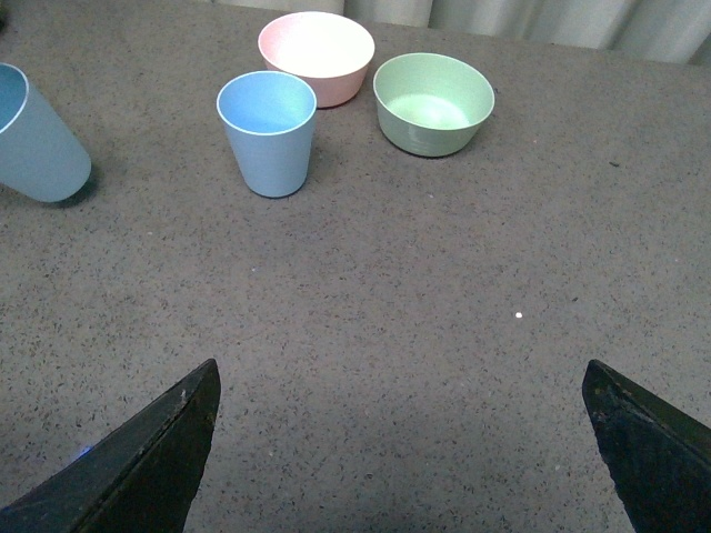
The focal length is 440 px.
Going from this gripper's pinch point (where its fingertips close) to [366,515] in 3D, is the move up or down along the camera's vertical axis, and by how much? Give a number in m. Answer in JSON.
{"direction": "down", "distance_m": 0.124}

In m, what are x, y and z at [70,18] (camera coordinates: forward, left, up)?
(0.519, 0.339, 0.300)

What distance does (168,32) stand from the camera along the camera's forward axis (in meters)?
0.521

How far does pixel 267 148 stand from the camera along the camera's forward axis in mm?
332

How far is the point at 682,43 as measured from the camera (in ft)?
1.908

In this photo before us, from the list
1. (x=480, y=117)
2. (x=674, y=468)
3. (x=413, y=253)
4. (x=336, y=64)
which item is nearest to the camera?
(x=674, y=468)

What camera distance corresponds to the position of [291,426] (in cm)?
28.8

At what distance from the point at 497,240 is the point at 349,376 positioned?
0.600 ft

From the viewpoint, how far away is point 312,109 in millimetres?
353

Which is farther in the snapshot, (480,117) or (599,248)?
(480,117)

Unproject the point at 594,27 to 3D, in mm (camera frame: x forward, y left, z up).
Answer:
(580, -316, 324)

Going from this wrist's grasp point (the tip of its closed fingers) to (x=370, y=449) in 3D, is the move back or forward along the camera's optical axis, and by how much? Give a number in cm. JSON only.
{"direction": "forward", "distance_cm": 18.4}

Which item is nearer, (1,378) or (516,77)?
(1,378)

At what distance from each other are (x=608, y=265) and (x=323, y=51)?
1.248 feet

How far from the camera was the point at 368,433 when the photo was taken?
0.290 metres

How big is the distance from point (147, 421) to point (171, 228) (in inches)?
12.59

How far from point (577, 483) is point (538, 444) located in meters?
0.032

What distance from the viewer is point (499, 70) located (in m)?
0.541

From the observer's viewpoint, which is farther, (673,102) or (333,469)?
(673,102)

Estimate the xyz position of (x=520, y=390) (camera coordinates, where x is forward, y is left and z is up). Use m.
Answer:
(0.315, -0.117, -0.085)

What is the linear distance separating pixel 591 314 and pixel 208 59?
0.475 meters

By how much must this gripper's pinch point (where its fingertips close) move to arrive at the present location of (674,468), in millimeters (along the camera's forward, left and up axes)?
(-26, -46, -11)

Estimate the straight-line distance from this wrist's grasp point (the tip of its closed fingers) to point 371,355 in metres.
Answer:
0.223

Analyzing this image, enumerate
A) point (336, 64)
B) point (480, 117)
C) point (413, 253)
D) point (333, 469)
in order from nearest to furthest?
1. point (333, 469)
2. point (413, 253)
3. point (480, 117)
4. point (336, 64)

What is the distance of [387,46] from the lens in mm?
549

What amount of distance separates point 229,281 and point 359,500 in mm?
182

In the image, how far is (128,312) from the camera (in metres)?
0.321
